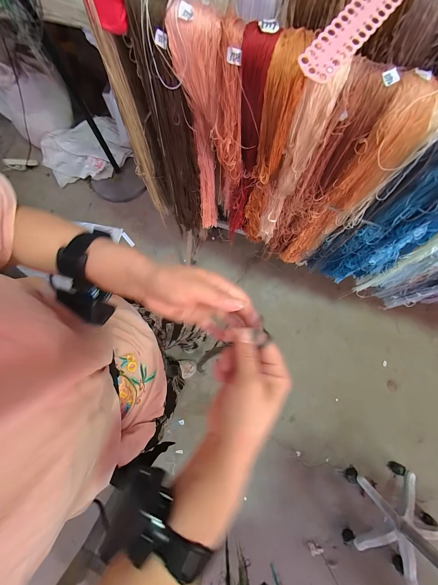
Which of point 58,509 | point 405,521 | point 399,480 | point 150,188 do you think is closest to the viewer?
point 58,509

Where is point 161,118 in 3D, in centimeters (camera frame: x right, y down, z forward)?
(-13.7, -41.7, 50.0)

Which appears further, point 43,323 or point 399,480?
point 399,480

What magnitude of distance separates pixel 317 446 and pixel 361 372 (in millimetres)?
437

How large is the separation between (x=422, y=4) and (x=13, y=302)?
697 millimetres

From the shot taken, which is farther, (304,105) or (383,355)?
(383,355)

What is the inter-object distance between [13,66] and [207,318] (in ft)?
7.076

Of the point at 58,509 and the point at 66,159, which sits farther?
the point at 66,159

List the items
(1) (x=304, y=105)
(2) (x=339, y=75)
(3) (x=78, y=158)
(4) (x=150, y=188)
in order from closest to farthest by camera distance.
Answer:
(2) (x=339, y=75) < (1) (x=304, y=105) < (4) (x=150, y=188) < (3) (x=78, y=158)

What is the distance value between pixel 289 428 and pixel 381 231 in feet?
3.243

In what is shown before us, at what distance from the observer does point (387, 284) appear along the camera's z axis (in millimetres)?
741

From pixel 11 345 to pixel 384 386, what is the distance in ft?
4.680

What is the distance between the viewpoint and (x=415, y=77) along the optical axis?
0.314 meters

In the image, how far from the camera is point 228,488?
163 mm

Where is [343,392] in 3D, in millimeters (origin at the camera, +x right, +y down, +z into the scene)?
(651, 522, 1094)

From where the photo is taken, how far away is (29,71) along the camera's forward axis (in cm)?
131.6

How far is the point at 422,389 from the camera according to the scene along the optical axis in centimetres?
100.9

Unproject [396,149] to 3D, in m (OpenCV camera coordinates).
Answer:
(0.316, -0.255, 0.373)

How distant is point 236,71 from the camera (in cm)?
36.6

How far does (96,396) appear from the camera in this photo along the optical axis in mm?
216

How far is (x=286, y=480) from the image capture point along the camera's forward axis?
0.971 meters

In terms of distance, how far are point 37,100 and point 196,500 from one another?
2.281m

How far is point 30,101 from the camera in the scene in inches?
55.38
